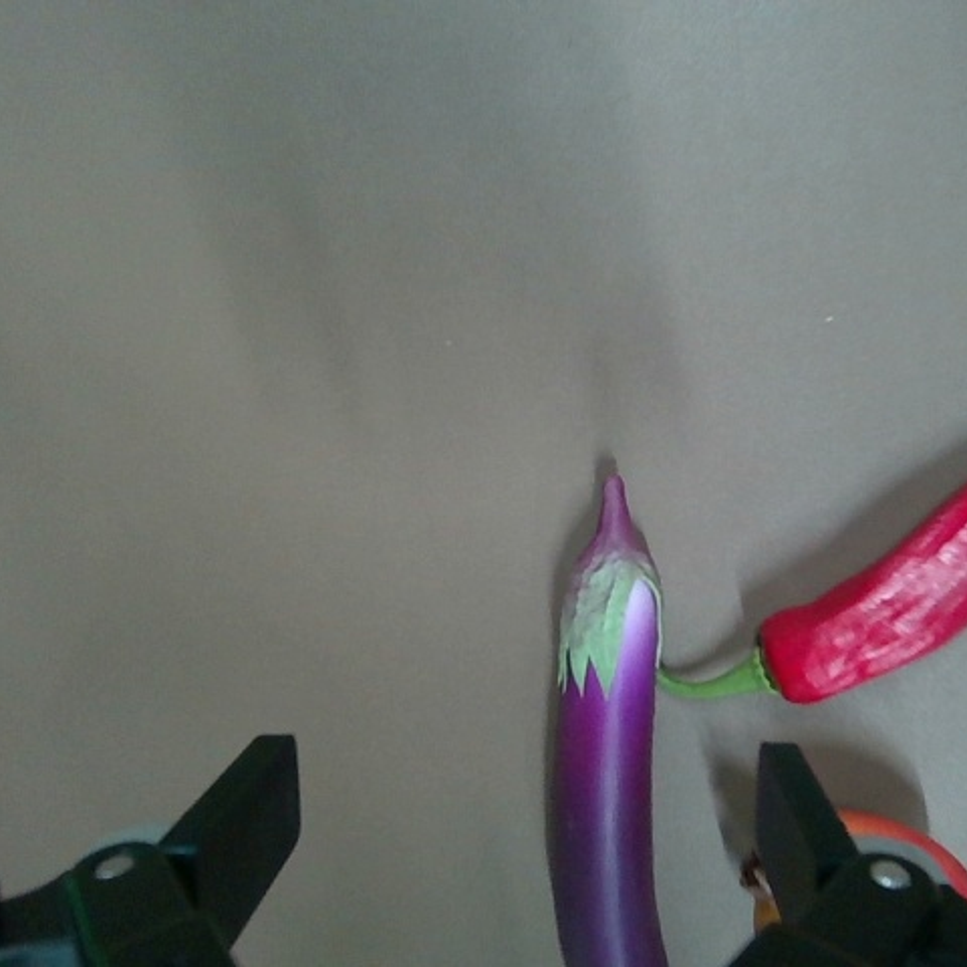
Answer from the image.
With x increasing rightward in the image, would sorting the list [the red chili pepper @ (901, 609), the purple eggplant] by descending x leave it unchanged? Yes
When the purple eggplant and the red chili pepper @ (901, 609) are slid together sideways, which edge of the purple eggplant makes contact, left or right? Right
